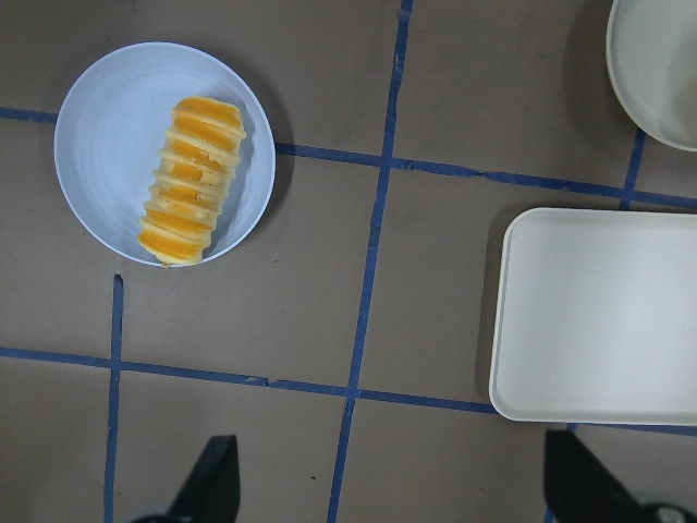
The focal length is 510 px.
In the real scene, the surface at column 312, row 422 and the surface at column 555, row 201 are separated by 33 cm, point to point.
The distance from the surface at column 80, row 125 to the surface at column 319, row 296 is 27 cm.
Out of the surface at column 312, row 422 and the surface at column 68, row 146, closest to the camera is the surface at column 68, row 146.
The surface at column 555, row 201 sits 49 cm from the camera.
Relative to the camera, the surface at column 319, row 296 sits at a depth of 51 cm.
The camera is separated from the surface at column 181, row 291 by 51 cm.
